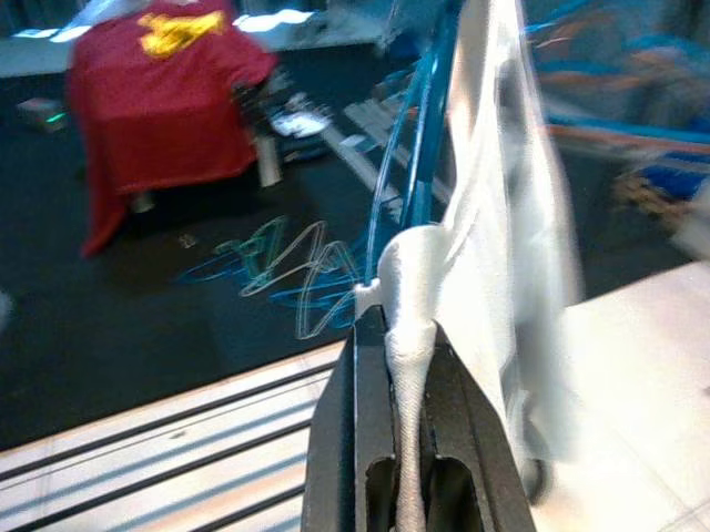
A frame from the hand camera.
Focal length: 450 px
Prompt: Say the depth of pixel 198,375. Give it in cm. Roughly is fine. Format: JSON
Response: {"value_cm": 95}

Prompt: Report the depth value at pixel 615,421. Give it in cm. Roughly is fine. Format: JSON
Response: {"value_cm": 97}

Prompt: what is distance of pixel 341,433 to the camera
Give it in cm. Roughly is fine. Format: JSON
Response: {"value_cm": 7}

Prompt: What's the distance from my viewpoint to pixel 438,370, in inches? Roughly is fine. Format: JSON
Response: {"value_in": 3}

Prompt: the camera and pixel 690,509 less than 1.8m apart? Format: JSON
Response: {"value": true}

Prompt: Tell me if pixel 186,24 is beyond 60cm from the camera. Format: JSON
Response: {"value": true}

